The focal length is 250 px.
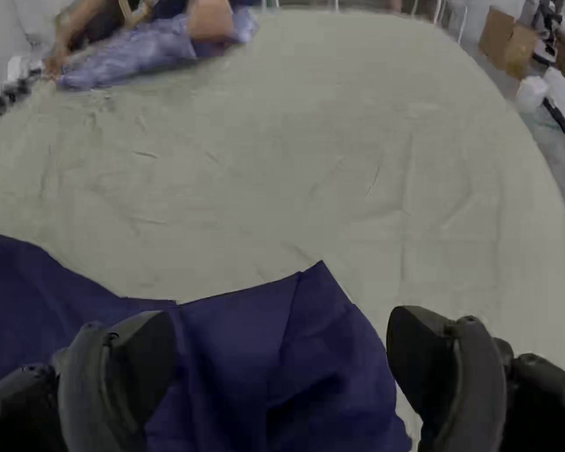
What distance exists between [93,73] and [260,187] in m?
0.550

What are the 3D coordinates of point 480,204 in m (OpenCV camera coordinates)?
(0.230, -0.019, 0.232)

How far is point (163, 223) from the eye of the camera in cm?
24.8

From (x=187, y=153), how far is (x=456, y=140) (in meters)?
0.360

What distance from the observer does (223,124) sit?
309 mm

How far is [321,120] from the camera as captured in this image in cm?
30.1

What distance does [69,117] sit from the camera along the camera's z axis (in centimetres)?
37.3

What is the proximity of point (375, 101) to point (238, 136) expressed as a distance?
0.204m

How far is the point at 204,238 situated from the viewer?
0.238 meters

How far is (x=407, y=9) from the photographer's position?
3.792 feet

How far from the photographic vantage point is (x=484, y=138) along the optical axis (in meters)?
0.275

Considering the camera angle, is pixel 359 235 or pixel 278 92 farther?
pixel 278 92

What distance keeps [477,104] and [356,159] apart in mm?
286

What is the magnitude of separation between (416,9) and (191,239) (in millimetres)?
2027

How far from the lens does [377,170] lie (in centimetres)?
26.1

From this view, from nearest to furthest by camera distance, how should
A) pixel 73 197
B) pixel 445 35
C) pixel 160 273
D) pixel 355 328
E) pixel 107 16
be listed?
pixel 355 328, pixel 160 273, pixel 73 197, pixel 445 35, pixel 107 16

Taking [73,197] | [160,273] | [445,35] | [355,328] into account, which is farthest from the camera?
[445,35]

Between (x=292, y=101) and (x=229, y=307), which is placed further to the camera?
(x=292, y=101)

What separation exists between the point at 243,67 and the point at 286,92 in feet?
0.398

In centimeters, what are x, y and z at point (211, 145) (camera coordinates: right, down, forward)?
(-8.9, -9.9, 29.3)

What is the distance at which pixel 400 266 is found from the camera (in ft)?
0.698

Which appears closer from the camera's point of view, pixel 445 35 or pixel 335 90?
pixel 335 90

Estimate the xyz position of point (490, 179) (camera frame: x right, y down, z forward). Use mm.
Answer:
(267, -52, 244)
